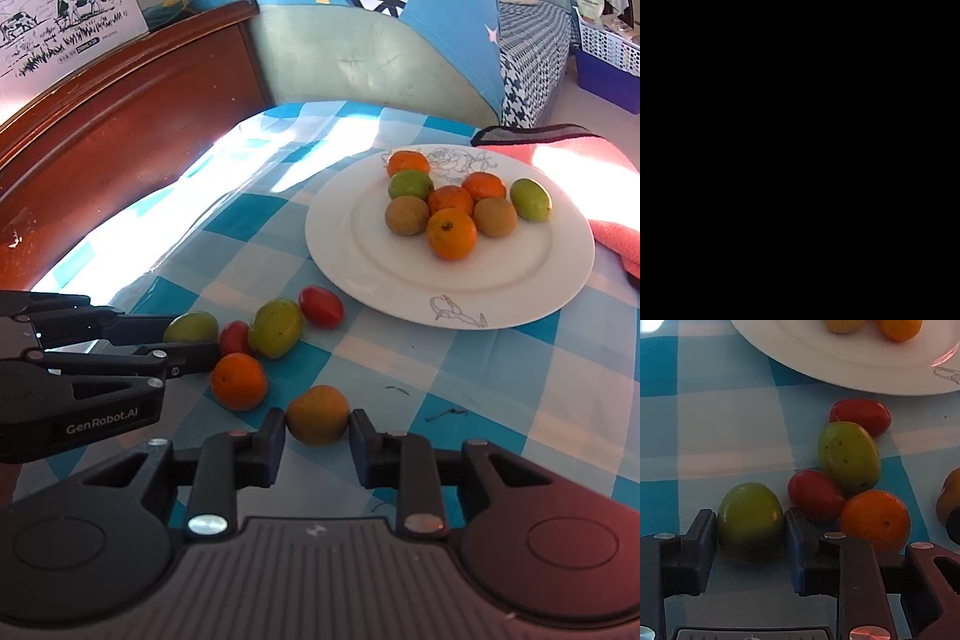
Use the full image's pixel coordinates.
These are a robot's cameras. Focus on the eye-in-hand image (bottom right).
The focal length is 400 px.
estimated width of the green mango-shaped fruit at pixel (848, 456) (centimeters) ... 3.5
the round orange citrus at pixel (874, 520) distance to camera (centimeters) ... 15.1
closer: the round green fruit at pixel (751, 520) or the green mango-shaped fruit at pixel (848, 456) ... round green fruit
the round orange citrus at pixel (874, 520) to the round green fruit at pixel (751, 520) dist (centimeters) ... 5.0
